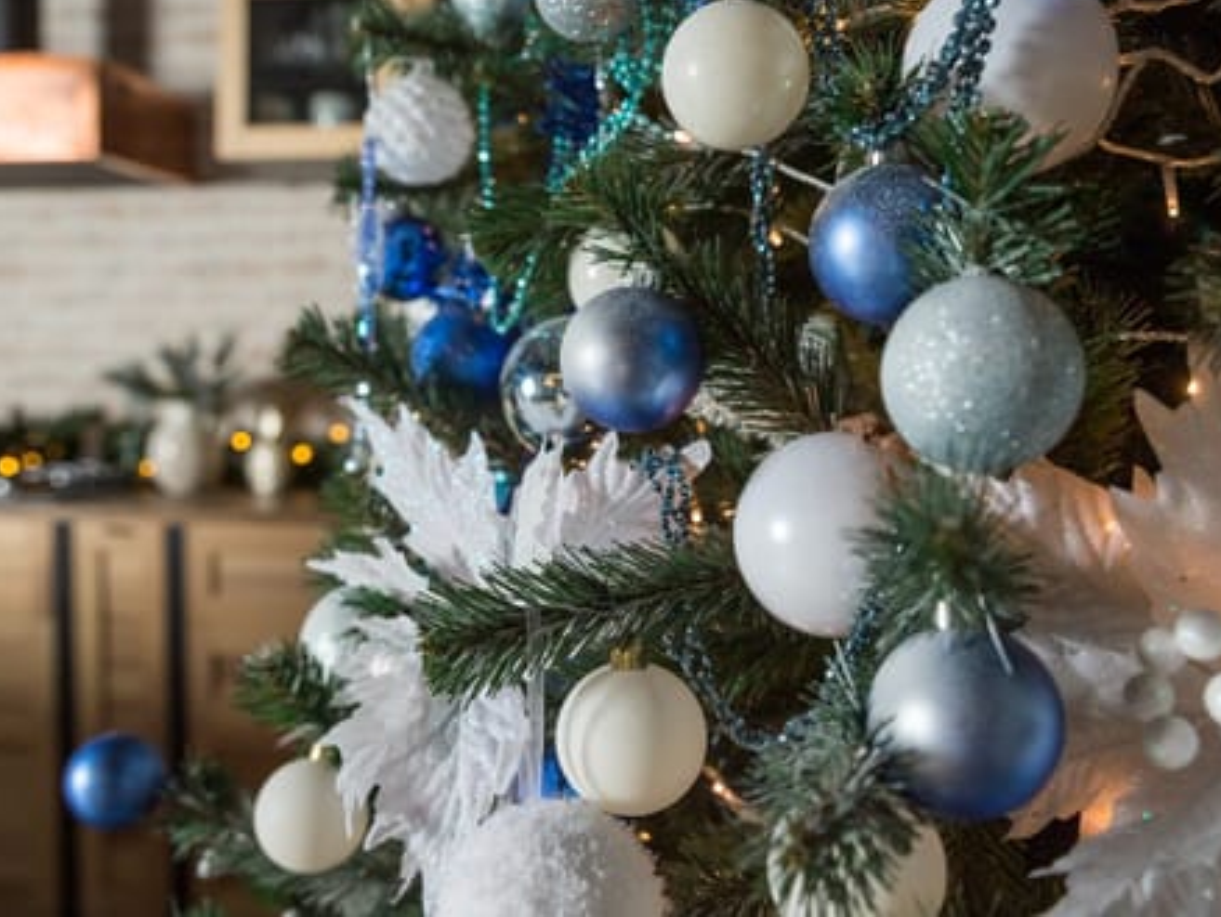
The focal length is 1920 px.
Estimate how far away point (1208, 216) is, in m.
1.049
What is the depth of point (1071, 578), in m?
0.831
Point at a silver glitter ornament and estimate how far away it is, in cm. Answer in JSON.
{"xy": [982, 374], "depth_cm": 75.0}
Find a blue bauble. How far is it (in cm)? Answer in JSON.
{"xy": [968, 723], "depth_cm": 73.9}
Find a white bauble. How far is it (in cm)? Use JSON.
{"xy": [1035, 57], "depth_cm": 84.4}
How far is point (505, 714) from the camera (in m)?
0.990
